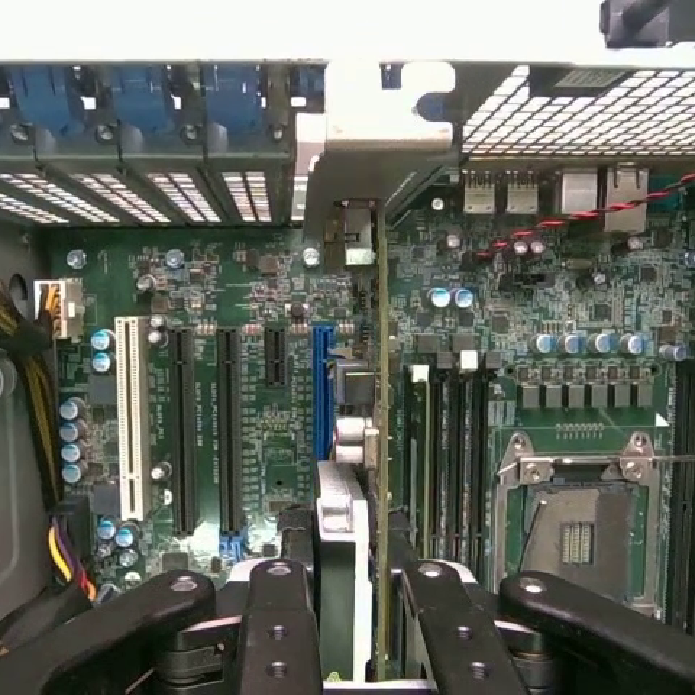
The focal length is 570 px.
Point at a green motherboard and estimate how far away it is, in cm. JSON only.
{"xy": [258, 433], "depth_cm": 25.1}
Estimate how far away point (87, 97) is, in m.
0.131
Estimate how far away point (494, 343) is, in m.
0.252
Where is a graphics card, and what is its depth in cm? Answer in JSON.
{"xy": [346, 521], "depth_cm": 12.7}
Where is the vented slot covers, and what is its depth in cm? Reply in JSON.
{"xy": [65, 196], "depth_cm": 17.9}
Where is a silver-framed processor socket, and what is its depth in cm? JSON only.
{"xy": [578, 527], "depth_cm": 25.9}
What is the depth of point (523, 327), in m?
0.252
